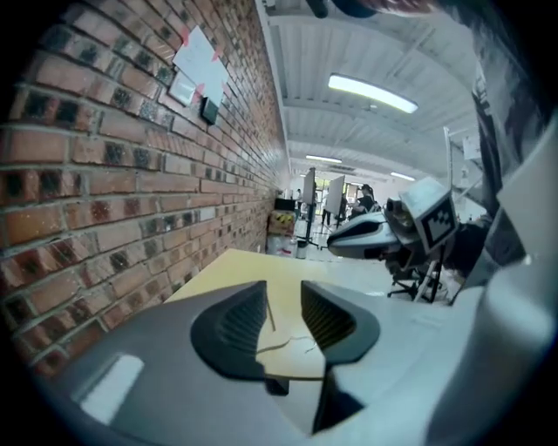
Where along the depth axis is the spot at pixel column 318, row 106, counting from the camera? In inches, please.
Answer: around 74.2 in
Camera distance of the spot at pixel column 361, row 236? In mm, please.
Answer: around 178 mm
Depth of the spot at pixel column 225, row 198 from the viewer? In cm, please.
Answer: around 67.2 cm
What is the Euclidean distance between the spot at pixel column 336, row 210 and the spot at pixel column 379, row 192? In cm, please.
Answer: around 269.6 cm
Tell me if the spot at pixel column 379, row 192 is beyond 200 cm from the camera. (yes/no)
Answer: yes
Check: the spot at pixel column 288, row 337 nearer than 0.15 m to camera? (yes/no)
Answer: no
